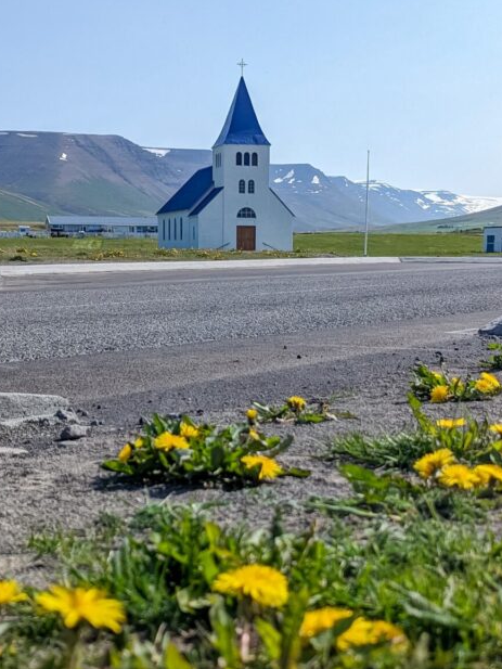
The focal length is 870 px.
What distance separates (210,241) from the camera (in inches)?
2562

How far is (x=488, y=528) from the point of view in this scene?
2614mm

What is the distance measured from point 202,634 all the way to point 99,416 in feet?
10.4

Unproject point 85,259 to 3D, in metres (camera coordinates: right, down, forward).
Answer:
(-5.21, -2.35, 27.01)

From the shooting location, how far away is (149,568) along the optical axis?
229cm

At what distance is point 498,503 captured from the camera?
9.29ft

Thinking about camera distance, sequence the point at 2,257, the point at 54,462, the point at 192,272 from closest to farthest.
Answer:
the point at 54,462 → the point at 192,272 → the point at 2,257

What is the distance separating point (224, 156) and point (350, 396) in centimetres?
6090

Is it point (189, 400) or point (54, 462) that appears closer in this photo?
point (54, 462)

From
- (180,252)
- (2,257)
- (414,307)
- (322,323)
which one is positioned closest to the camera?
(322,323)

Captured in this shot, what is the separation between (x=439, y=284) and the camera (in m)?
15.9

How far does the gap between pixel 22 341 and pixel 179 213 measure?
63.1m

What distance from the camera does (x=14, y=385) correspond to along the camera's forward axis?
6.20 metres

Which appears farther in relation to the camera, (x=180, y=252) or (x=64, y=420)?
(x=180, y=252)

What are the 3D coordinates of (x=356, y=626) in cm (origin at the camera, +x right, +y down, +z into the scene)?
(21, 58, 174)

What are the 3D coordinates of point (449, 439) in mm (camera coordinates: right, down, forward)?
(769, 407, 3397)

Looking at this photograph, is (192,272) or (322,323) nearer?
(322,323)

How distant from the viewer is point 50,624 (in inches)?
81.6

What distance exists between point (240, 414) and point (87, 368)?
2.50m

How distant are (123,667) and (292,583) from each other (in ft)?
2.12

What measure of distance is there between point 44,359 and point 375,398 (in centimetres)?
350

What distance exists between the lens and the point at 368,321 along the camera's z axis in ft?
33.3

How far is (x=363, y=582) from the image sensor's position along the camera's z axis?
2138 mm
